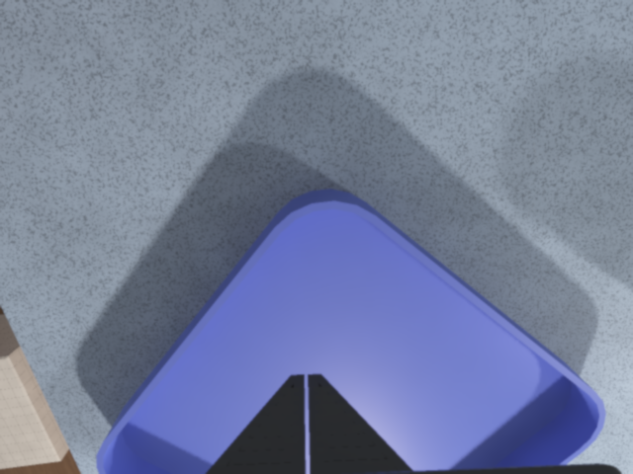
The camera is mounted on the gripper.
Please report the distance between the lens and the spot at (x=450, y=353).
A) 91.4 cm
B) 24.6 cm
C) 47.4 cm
B)
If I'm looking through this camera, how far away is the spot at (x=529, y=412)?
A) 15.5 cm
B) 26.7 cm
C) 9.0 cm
B)
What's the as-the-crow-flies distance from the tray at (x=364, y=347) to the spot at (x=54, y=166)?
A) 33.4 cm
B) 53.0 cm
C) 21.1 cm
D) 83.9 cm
C)
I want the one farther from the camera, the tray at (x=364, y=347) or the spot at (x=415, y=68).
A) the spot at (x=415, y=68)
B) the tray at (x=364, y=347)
B)
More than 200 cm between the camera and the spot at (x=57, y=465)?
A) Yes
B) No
B)
